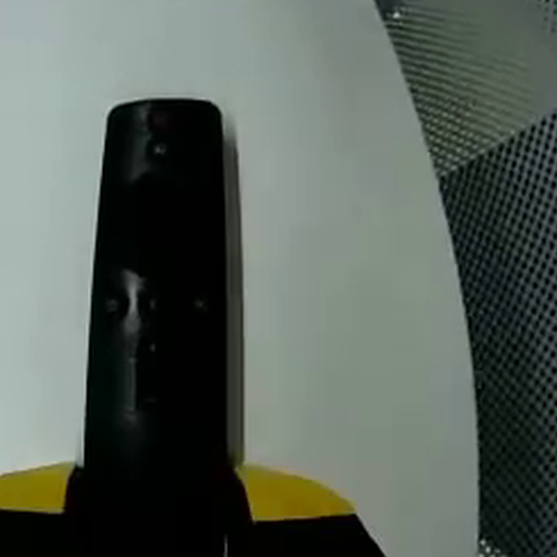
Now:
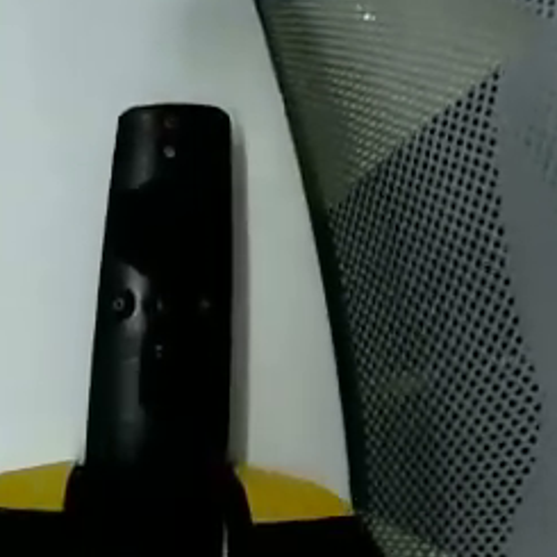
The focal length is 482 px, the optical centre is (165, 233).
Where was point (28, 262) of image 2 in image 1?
hidden
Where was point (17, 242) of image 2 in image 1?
hidden
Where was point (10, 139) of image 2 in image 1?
hidden
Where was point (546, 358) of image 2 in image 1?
out of view
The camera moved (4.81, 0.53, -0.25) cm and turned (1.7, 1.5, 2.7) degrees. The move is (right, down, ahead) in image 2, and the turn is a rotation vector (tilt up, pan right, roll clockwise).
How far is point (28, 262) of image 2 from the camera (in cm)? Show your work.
Match in image 1: hidden, so can't triangulate
Depth by eye ≈ 15.2 cm
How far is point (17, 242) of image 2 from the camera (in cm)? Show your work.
Match in image 1: hidden, so can't triangulate
Depth by eye ≈ 15.5 cm
